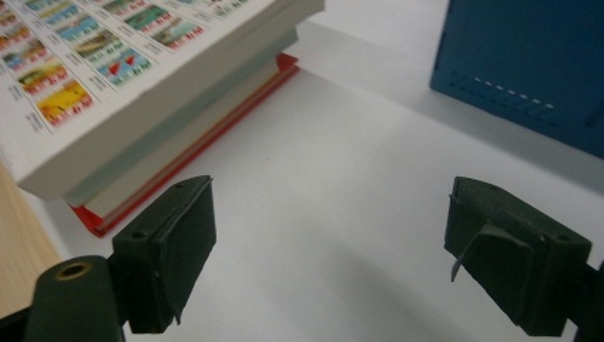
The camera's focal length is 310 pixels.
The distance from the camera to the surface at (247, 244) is 160 mm.
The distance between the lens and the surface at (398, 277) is 141 mm.
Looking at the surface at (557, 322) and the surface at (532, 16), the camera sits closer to the surface at (557, 322).
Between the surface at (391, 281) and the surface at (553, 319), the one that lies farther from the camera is the surface at (391, 281).
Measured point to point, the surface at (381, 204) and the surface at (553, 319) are 101 mm apart.
